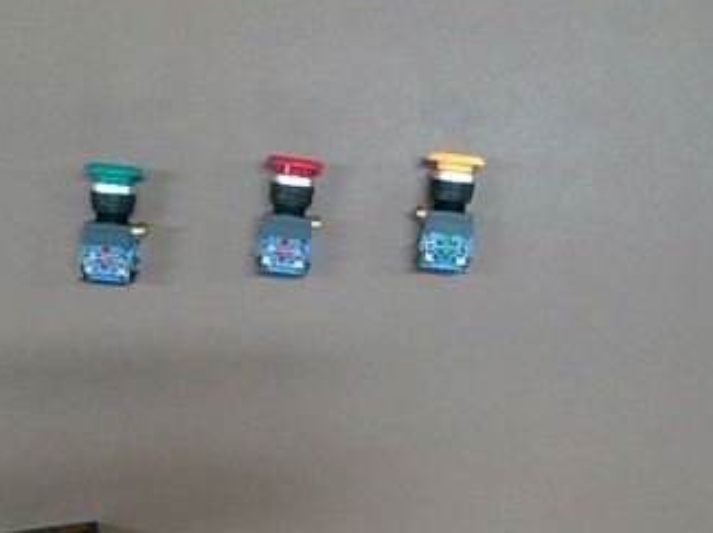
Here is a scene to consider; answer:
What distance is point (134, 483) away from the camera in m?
0.601

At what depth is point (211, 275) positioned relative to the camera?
1.956 ft

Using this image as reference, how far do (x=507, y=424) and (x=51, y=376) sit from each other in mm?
328

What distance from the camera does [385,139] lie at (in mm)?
594

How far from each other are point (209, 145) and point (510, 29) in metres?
0.217

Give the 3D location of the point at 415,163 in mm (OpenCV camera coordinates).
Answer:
(41, -69, 596)

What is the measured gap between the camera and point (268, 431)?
0.602m

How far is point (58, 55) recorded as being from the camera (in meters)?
0.586

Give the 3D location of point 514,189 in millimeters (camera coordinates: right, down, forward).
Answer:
(109, -52, 598)

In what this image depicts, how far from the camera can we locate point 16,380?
59.6 centimetres

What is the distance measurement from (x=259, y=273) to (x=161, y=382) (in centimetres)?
10.6

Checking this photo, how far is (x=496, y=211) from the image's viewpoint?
23.57 inches

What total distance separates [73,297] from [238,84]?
186mm

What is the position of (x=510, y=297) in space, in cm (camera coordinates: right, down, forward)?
(10.8, 2.3, 60.2)

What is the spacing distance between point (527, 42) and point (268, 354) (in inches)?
10.89

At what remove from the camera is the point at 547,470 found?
24.00 inches

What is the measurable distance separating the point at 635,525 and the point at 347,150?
34.5 cm

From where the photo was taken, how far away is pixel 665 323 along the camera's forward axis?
60.6 cm
